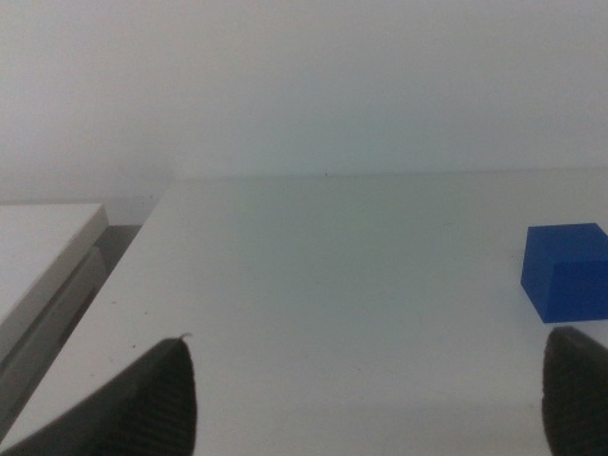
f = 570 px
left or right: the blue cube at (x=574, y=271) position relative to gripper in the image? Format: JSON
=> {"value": "right"}
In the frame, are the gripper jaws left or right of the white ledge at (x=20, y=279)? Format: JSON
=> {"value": "right"}
